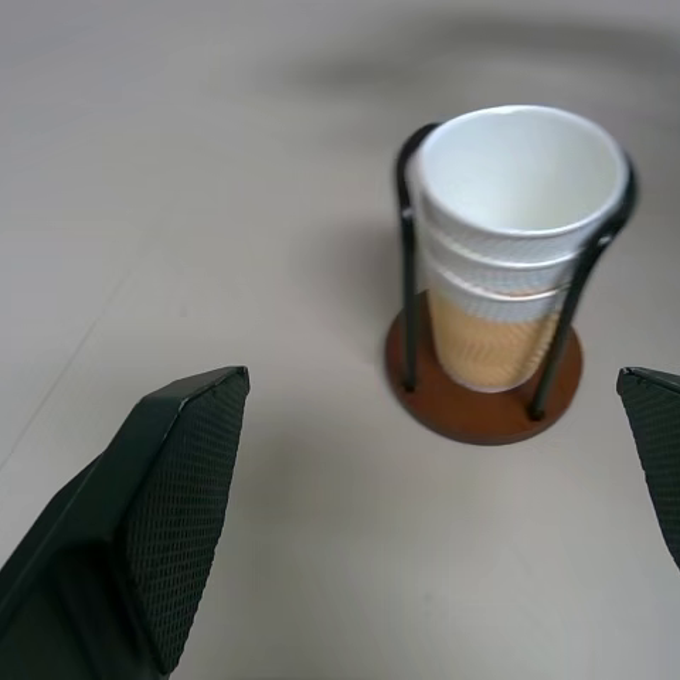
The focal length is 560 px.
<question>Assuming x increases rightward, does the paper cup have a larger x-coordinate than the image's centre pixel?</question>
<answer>yes</answer>
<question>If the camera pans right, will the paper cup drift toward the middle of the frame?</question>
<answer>yes</answer>
